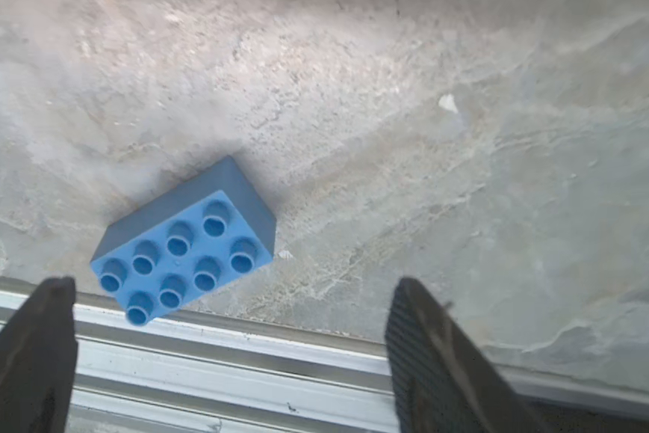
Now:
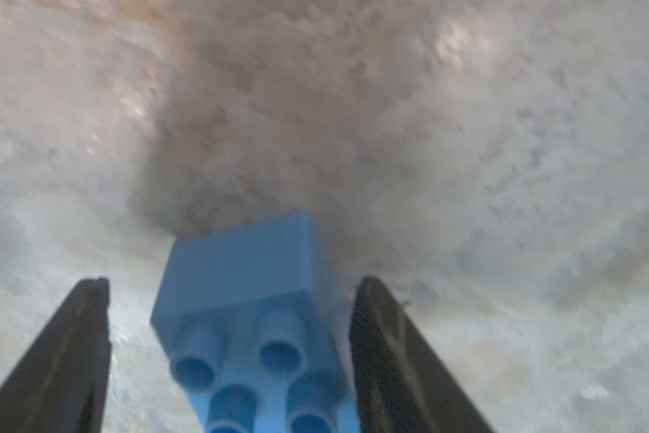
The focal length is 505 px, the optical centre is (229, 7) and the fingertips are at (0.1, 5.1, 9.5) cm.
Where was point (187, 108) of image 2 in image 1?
[108, 39]
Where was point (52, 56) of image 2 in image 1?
out of view
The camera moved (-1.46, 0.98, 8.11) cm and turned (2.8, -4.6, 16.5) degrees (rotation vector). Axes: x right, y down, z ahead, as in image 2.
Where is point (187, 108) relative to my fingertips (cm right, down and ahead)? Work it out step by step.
In image 1: (108, 39)
Lens distortion: small
Corrected for the turn = (108, 39) rotated by (-2.8, 4.6, -16.5) degrees = (166, 90)
Shift in x = 166 - 187 = -21 px
Pixels from centre = 166 - 229 = -63 px
Depth = (focal length × move right - pixels from centre × move ahead) / shift = (505 × (-1.46) - (-63) × 8.11) / (-21) = (-737.3 - (-510.93)) / (-21) = -226.37 / (-21) = 10.8 cm
Right of the camera ≈ -0.9 cm
Down from the camera ≈ 2.0 cm
Offset = (right, down, depth) - fingertips = (-0.9, 2.0, 10.8) - (0.1, 5.1, 9.5) = (-1.0, -3.1, 1.3) cm
Is that point where the fingertips would close? no
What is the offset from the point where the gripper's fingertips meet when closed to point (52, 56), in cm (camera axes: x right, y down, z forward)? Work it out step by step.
In image 1: out of view, so can't triangulate
Depth by eye ≈ 10.1 cm
Right of the camera = (x - centre x) × depth / focal length = (52 - 229) × 10.1 / 505 = -3.5 cm
Down from the camera = (y - centre y) × depth / focal length = (56 - 7) × 10.1 / 505 = 1.0 cm
Offset = (right, down, depth) - fingertips = (-3.5, 1.0, 10.1) - (0.1, 5.1, 9.5) = (-3.6, -4.1, 0.6) cm
Is that point where the fingertips would close? no
